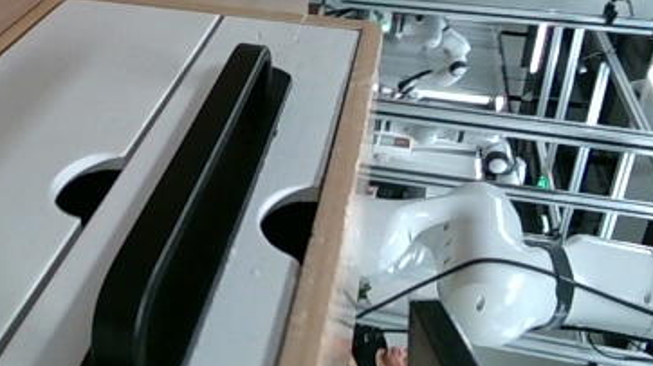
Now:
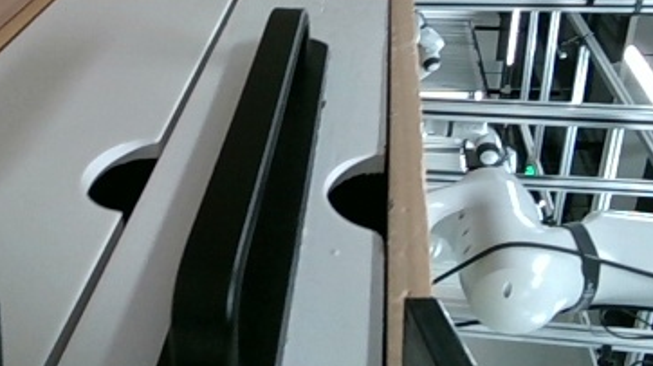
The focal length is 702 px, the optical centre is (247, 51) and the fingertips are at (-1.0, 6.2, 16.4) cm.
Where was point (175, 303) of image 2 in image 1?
[97, 309]
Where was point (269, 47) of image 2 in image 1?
[227, 80]
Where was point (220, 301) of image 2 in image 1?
[132, 312]
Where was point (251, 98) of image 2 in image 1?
[199, 128]
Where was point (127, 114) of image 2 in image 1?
[101, 126]
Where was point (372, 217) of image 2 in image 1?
[296, 243]
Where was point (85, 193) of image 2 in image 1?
[53, 199]
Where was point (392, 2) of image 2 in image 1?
[361, 36]
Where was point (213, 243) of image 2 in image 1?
[136, 260]
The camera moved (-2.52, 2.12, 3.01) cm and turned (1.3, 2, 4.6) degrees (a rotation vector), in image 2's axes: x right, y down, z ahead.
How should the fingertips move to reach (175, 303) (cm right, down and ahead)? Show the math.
Same point in image 1: (97, 309)
Lens distortion: small
Corrected for the turn = (97, 309) rotated by (-1.3, -2, -4.6) degrees = (92, 342)
Disparity in x = 92 − 175 = -83 px
Pixels from centre = 92 − 247 = -155 px
Depth = (focal length × move right − pixels from centre × move ahead) / disparity = (702 × (-2.52) − (-155) × 3.01) / (-83) = (-1769.04 − (-466.55)) / (-83) = -1302.49 / (-83) = 15.7 cm
Right of the camera = (x − centre x) × depth / focal length = (175 − 247) × 15.7 / 702 = -1.6 cm
Down from the camera = (y − centre y) × depth / focal length = (303 − 51) × 15.7 / 702 = 5.6 cm
From the fingertips = (right, down, depth) − fingertips = (-1.6, 5.6, 15.7) − (-1.0, 6.2, 16.4) = (-0.6, -0.6, -0.7) cm
Is that point where the fingertips would close? yes
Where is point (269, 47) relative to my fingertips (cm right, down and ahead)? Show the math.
Same point in image 1: (227, 80)
Lens distortion: small
Corrected for the turn = (227, 80) rotated by (-1.3, -2, -4.6) degrees = (205, 99)
Disparity in x = 205 − 269 = -64 px
Pixels from centre = 205 − 247 = -42 px
Depth = (focal length × move right − pixels from centre × move ahead) / disparity = (702 × (-2.52) − (-42) × 3.01) / (-64) = (-1769.04 − (-126.42)) / (-64) = -1642.62 / (-64) = 25.7 cm
Right of the camera = (x − centre x) × depth / focal length = (269 − 247) × 25.7 / 702 = 0.8 cm
Down from the camera = (y − centre y) × depth / focal length = (47 − 51) × 25.7 / 702 = -0.1 cm
From the fingertips = (right, down, depth) − fingertips = (0.8, -0.1, 25.7) − (-1.0, 6.2, 16.4) = (1.8, -6.3, 9.3) cm
Is that point where the fingertips would close? no
